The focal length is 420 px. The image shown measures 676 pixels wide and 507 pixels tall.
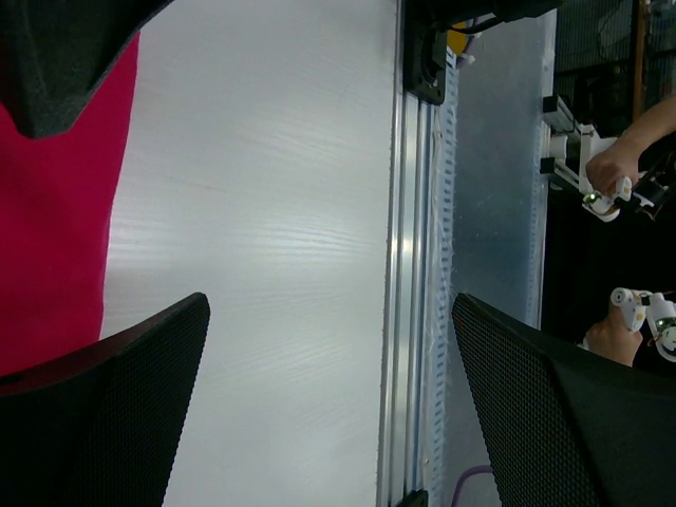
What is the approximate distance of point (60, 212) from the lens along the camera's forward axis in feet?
0.512

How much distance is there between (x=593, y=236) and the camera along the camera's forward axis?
898 millimetres

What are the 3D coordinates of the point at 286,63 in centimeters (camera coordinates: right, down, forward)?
(-3.4, -12.6, 27.1)

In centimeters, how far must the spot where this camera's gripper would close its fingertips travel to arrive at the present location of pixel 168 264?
10.7

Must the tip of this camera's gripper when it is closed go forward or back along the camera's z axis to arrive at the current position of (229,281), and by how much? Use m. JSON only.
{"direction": "forward", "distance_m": 0.094}

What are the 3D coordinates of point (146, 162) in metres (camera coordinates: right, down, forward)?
(-0.094, -0.046, 0.201)

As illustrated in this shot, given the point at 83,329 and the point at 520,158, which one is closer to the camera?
the point at 83,329

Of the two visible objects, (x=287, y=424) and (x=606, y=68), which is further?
(x=606, y=68)

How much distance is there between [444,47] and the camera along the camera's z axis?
425 millimetres

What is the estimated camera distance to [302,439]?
0.988 feet

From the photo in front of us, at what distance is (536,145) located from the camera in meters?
0.767

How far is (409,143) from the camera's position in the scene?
0.401 metres

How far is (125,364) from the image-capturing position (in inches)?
3.59

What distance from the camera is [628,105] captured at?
2.908 m

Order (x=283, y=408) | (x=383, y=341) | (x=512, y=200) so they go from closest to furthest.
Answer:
1. (x=283, y=408)
2. (x=383, y=341)
3. (x=512, y=200)

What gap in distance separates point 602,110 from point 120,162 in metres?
3.652

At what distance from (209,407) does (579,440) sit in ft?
0.678

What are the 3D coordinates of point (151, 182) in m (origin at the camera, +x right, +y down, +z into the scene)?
(-0.093, -0.036, 0.204)

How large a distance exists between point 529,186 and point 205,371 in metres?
0.684

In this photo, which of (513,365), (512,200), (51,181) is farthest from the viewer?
(512,200)

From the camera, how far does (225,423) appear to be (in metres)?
0.246

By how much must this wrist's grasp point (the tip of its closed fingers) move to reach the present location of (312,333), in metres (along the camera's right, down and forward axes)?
(-0.016, 0.038, 0.155)

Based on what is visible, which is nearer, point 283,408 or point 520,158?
point 283,408

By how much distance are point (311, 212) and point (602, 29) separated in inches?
154.08

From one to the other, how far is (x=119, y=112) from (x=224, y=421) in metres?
0.176

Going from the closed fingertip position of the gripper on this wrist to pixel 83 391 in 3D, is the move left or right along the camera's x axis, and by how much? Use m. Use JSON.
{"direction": "left", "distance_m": 0.044}

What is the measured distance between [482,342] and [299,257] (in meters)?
0.181
